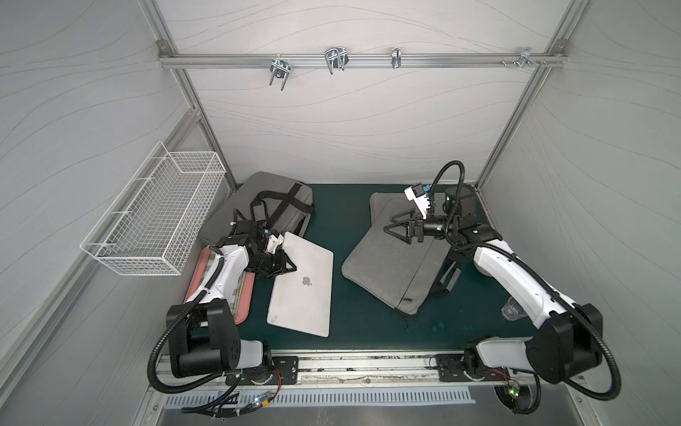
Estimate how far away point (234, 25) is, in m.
0.77
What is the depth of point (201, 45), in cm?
81.0
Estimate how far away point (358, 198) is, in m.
1.16
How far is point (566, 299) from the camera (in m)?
0.44
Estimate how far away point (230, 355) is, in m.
0.43
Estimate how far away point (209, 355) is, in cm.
42.7
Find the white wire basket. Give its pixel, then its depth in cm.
(156, 223), 70.5 cm
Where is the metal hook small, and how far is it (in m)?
(396, 59), 0.798 m
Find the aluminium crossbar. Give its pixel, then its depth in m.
(165, 60), 0.778 m
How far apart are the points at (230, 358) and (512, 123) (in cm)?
115.6
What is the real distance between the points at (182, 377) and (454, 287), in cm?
81.2
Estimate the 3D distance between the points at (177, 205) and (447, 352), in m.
0.93
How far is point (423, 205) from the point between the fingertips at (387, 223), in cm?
11.5
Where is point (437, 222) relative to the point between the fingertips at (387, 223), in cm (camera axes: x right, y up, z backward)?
12.0, 0.9, 6.8
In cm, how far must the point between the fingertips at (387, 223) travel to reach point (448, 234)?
17.4
